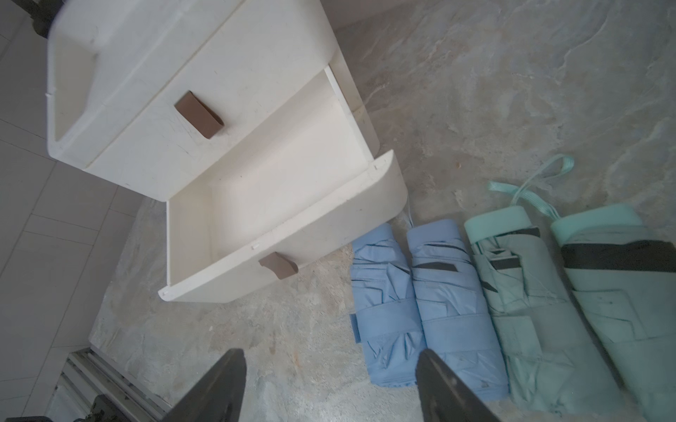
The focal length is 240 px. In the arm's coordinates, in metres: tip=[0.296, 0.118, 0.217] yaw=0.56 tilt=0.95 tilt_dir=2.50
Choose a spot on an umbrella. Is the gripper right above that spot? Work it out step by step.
Umbrella: pixel (458, 328)
Spot straight below the gripper: (406, 341)
Offset right in the image ≈ 0.048 m
Offset up in the image ≈ 0.011 m
Image right, in the arm's axes = (cos(yaw), sin(yaw)) = (cos(0.56), sin(0.56)) = (0.847, 0.531)
Image up, in the arm's axes = (-sin(yaw), cos(yaw)) = (-0.531, 0.847)
Move = offset right × image right + offset up × image up = 0.048 × (0.847, 0.531) + 0.011 × (-0.531, 0.847) = (0.035, 0.035) m
Goal = tip + move = (0.296, 0.118) + (0.035, 0.035) = (0.331, 0.153) m
Distance to move = √(0.035² + 0.035²) = 0.049 m
Lined up (within 0.02 m)? 0.049 ≥ 0.02, so no
